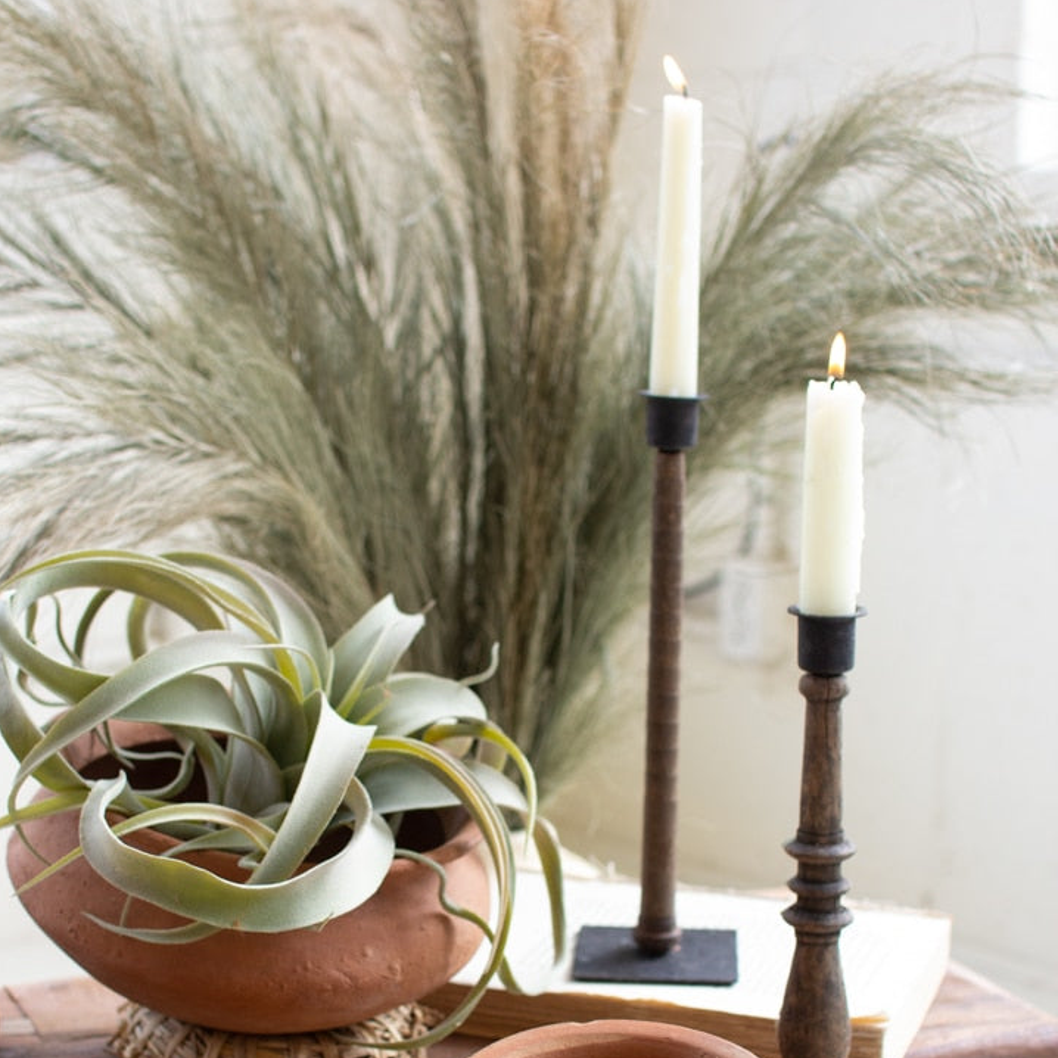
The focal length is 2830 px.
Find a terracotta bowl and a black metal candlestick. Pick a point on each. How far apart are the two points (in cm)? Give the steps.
Terracotta bowl: pixel (261, 962), depth: about 109.6 cm
Black metal candlestick: pixel (820, 920), depth: about 108.2 cm
Gap in the image plane: about 21.6 cm
Depth gap = 109.6 - 108.2 = 1.4 cm
Distance = sqrt(gap in the image plane^2 + depth gap^2) = sqrt(21.6^2 + 1.4^2) = 21.6 cm
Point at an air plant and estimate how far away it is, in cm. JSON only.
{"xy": [248, 747], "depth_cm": 114.3}
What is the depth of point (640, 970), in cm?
123.9
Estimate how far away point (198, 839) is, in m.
1.085
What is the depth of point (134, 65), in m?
1.364
